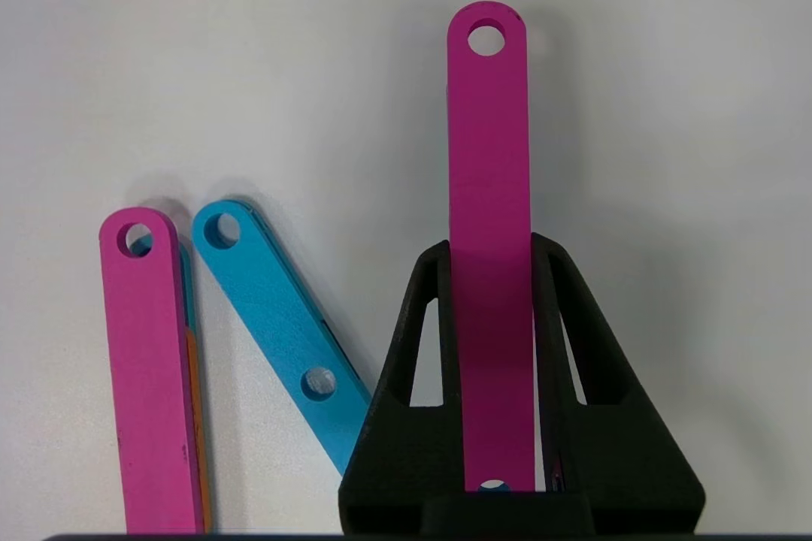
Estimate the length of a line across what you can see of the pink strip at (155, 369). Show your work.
Physical size ≈ 2.1 cm
Opposite edges: (111, 374), (189, 367)
Apparent size = √((189 - 111)² + (374 - 367)²) = 78 px
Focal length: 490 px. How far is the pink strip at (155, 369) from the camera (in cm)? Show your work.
Distance = focal length · physical size / apparent size = 490 · 2.1 / 78 = 13.2 cm
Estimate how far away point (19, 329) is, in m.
0.144
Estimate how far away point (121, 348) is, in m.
0.134
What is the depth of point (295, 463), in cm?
14.7
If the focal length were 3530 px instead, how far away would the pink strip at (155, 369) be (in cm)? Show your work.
Distance = focal length · physical size / apparent size = 3530 · 2.1 / 78 = 95.0 cm
